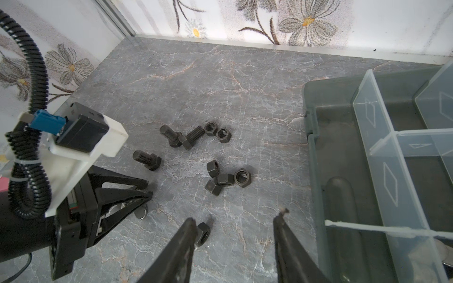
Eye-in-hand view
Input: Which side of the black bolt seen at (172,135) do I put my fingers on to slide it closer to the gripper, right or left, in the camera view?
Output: left
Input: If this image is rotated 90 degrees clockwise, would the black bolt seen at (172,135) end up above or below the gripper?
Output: above
